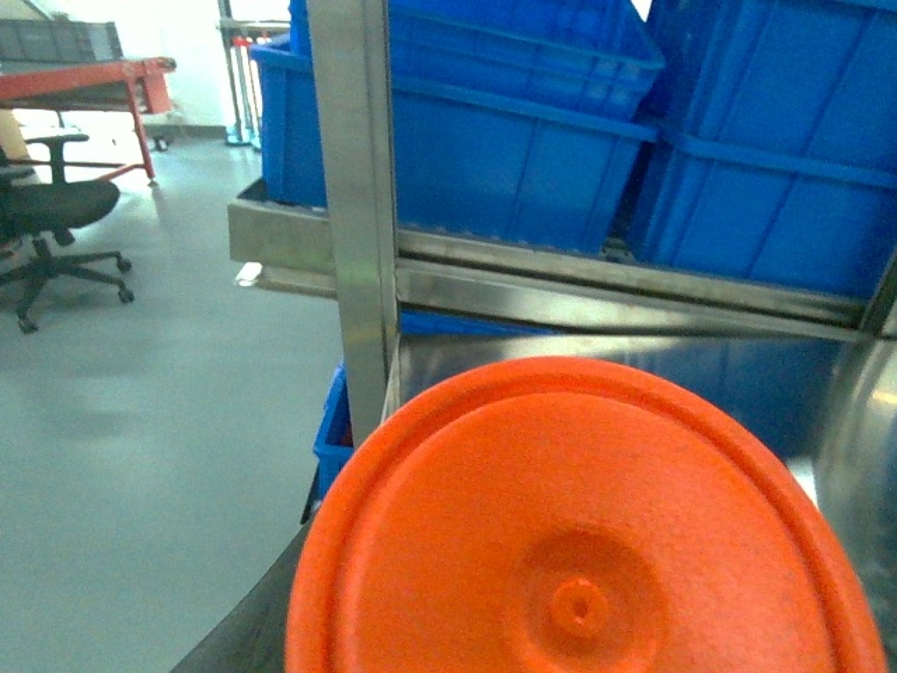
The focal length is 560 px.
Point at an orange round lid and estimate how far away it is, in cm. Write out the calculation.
Pixel: (496, 547)
Opposite edges: (318, 515), (819, 515)
Apparent size = 819 - 318 = 501 px
True size: about 6.9 cm
Distance = focal length * true size / apparent size = 560 * 6.9 / 501 = 7.7 cm
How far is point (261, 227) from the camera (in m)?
0.631
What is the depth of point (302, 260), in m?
0.651
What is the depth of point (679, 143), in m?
0.626
